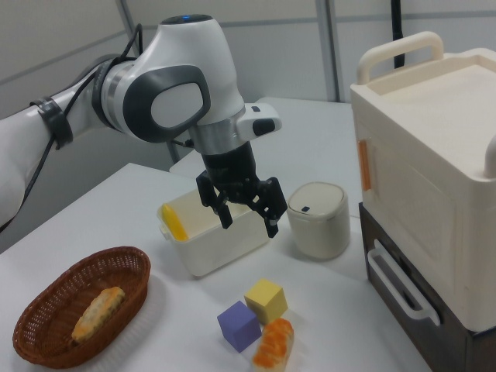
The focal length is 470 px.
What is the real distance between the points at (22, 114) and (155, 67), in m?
0.176
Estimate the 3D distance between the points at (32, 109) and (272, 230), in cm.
38.1
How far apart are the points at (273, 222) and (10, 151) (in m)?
0.381
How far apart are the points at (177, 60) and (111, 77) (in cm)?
8.8
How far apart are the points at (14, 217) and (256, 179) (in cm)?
33.7
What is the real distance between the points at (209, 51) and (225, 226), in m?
0.315
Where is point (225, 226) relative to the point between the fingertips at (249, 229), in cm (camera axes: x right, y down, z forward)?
-4.0, -0.4, 1.6
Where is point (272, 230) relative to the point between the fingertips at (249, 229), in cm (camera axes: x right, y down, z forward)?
3.5, -0.2, -3.9
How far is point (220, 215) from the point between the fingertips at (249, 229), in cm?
5.4
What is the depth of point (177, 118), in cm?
57.0
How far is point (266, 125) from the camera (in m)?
0.659
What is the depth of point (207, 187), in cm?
75.6
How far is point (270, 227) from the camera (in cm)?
73.4
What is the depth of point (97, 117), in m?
0.634
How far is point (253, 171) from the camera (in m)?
0.697
